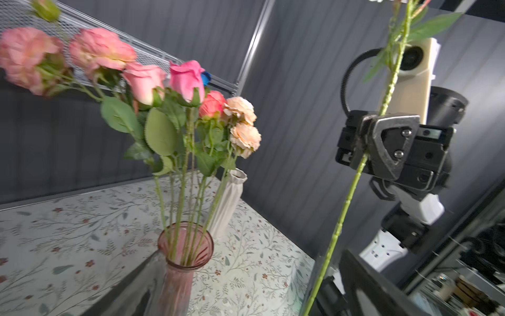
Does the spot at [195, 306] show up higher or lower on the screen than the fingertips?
Lower
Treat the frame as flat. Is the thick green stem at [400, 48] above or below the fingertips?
Above
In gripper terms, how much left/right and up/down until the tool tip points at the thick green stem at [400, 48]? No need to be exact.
Right 14 cm, up 10 cm
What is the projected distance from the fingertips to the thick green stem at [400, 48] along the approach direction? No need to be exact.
~13 cm
